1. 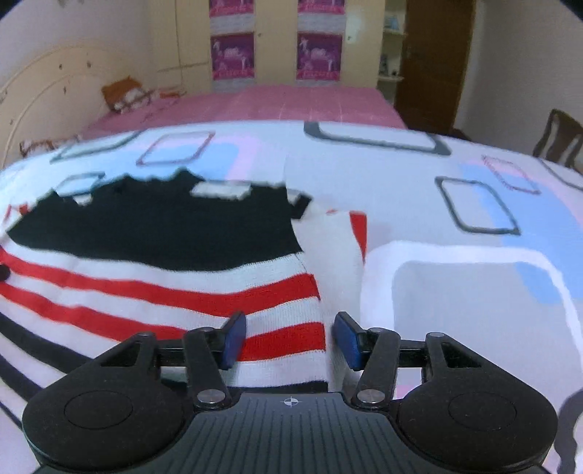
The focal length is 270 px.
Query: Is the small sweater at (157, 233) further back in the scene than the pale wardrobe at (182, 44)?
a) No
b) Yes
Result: a
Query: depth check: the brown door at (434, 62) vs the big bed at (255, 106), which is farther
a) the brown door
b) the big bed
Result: a
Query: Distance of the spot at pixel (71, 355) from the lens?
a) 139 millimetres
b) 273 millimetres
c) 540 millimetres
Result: a
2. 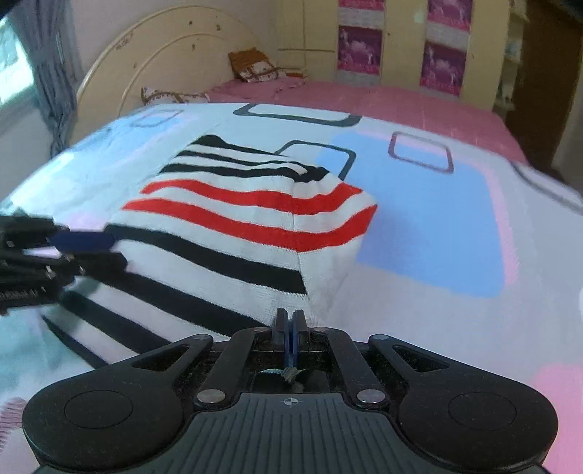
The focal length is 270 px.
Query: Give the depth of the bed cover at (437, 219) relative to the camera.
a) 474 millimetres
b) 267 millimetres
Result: b
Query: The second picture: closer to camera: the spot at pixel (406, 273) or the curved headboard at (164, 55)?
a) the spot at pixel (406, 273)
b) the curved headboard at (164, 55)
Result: a
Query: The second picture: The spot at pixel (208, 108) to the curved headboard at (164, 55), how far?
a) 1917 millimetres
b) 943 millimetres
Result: b
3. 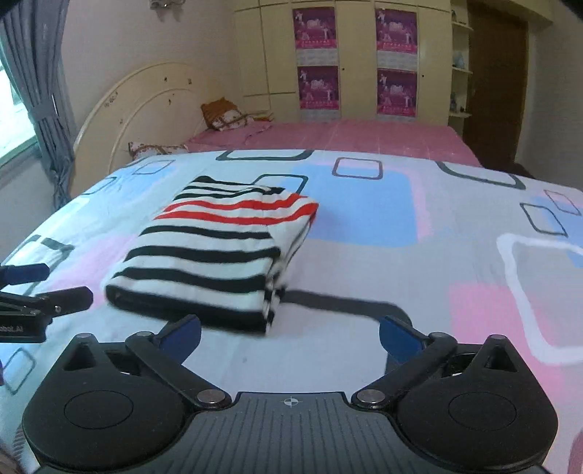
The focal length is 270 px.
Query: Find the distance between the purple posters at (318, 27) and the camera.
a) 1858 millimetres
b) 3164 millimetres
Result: a
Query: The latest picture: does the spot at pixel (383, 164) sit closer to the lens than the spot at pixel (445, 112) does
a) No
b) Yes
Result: b
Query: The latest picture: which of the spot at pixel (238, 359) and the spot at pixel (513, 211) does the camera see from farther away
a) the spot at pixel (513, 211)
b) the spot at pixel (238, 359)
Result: a
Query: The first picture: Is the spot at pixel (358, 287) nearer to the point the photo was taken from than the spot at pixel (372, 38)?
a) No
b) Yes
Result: b
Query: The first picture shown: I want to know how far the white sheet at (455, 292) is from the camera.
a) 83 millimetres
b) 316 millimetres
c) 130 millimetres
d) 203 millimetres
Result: d
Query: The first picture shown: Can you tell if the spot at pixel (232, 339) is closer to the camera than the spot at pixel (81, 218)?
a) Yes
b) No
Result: a
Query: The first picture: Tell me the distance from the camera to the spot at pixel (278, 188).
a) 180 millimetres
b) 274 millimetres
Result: b
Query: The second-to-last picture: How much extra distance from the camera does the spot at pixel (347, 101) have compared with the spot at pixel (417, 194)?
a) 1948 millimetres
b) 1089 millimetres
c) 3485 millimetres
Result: b
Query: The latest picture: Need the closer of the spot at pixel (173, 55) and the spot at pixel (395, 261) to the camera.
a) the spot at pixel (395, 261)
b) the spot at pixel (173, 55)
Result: a
